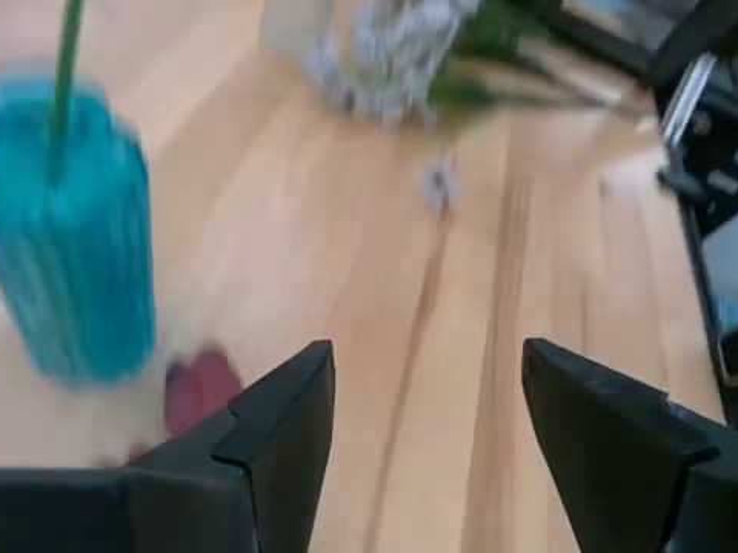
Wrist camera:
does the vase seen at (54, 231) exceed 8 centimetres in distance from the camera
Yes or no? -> Yes
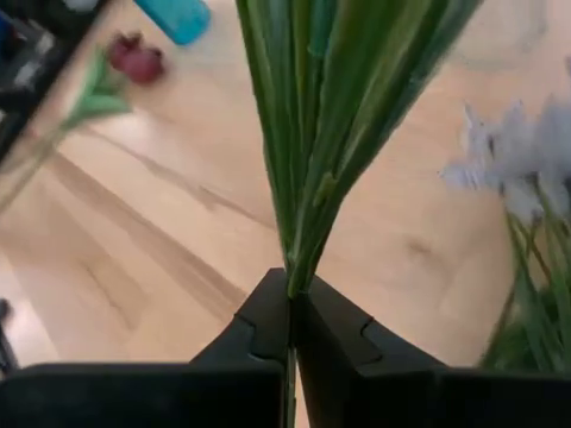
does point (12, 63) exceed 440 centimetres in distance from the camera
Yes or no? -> No
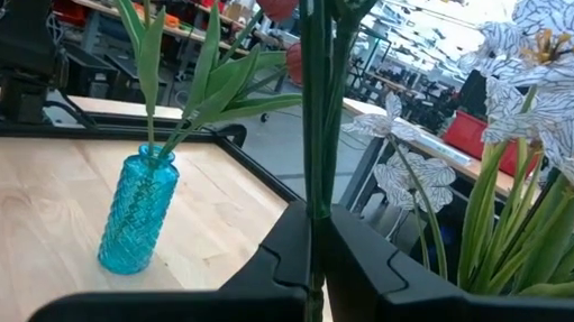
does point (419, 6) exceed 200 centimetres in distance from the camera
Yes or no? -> Yes
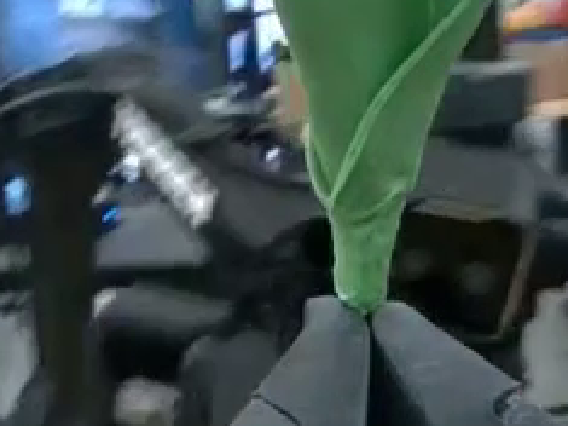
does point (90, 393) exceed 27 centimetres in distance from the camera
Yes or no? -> Yes
